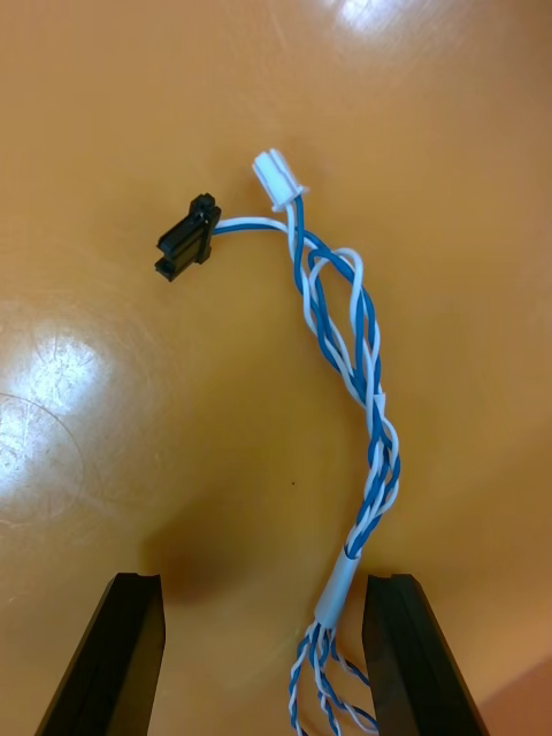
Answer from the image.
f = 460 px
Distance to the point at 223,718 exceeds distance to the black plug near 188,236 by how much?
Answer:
Close to 53mm.
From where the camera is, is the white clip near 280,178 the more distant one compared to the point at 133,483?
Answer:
no
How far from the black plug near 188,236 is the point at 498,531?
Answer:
About 91mm apart.
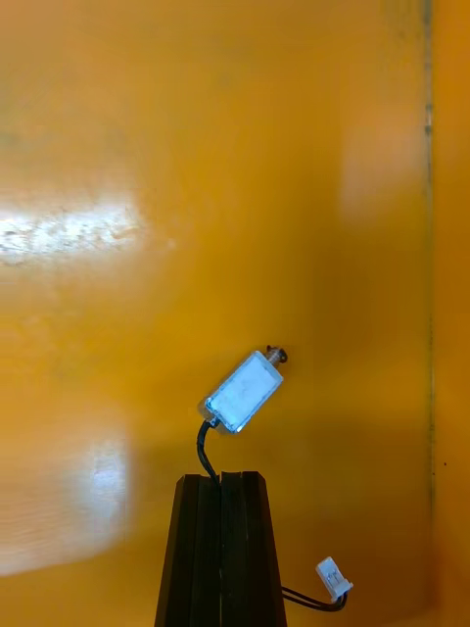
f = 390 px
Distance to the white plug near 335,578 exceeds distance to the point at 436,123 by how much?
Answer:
Close to 27mm.
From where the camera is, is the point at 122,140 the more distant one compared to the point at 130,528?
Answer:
no
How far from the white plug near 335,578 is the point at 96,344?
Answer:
About 119mm apart.
